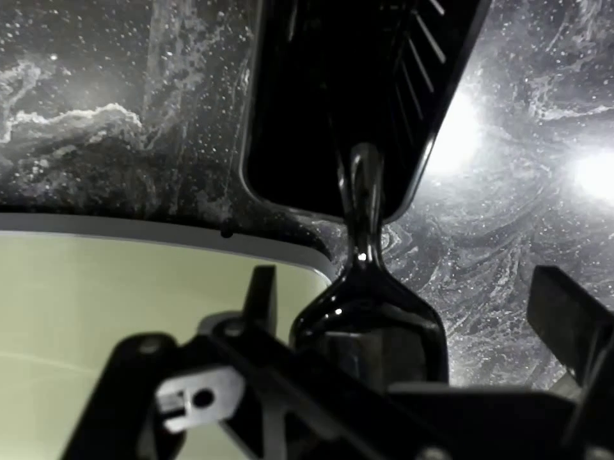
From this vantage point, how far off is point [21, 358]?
24.1 cm
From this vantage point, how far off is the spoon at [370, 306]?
16.7 cm
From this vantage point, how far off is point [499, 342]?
37.4 cm
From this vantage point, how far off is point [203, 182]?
29.7 cm
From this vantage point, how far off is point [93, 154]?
29.0 cm
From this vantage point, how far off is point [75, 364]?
24.2 cm
